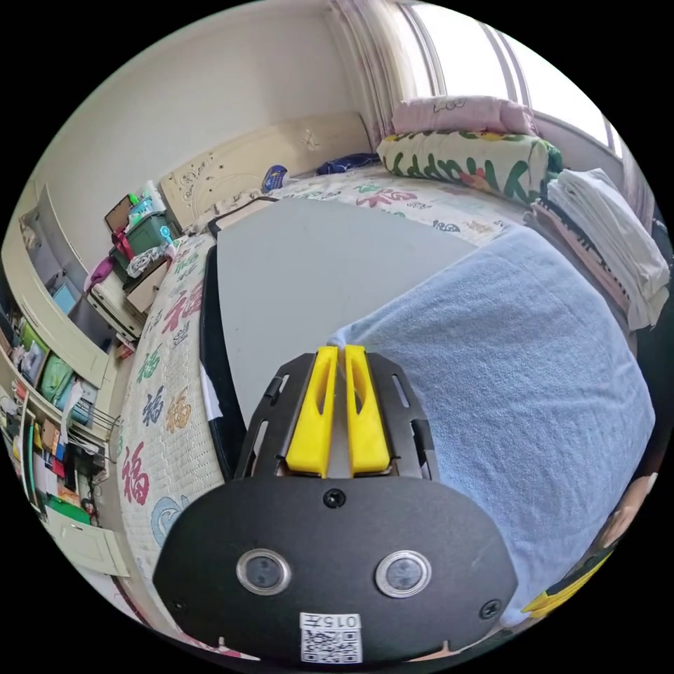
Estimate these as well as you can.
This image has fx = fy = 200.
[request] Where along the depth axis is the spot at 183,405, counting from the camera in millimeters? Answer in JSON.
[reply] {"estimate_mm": 251}
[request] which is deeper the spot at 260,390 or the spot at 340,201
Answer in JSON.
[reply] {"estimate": "spot at 340,201"}
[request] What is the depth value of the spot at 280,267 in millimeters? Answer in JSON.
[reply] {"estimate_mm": 401}
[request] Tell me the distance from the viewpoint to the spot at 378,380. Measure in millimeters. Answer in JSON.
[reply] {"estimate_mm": 94}
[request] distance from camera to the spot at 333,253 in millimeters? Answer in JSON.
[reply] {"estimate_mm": 384}
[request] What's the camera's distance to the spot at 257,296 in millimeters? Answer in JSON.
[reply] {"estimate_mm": 352}
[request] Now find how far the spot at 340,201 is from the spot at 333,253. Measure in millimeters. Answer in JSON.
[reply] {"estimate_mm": 464}
